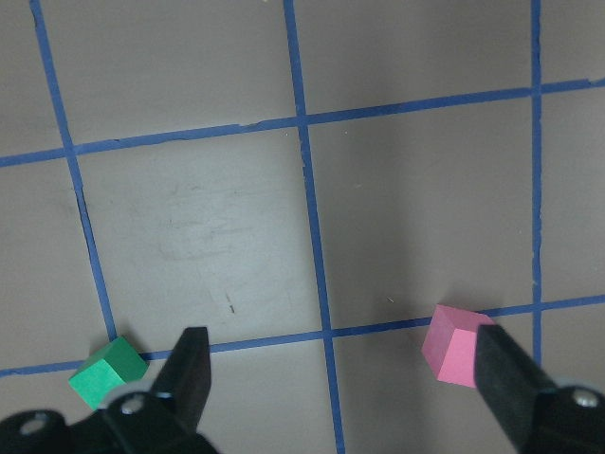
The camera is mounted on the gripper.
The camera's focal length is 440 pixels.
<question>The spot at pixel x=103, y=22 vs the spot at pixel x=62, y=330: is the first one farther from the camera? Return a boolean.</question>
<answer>false</answer>
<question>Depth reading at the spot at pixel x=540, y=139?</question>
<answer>About 45.5 cm from the camera.</answer>
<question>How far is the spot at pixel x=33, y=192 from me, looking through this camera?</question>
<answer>46.2 cm.</answer>
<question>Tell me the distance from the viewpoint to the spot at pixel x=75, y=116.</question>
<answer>Around 44.5 cm.</answer>
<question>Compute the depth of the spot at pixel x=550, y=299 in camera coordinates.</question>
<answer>It's roughly 49.5 cm from the lens.</answer>
